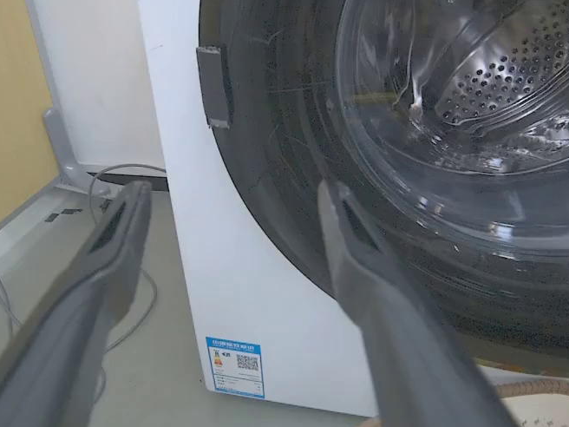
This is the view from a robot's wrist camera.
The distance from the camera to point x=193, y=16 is 30.6 centimeters.
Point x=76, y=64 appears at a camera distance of 88.8 centimeters.
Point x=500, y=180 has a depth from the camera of 39.2 centimeters.
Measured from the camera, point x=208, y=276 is 46.6 centimeters away.
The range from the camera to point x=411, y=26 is 33.0 centimeters.
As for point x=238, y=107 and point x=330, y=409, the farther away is point x=330, y=409.
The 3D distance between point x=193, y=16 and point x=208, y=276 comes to 27.2 centimeters.
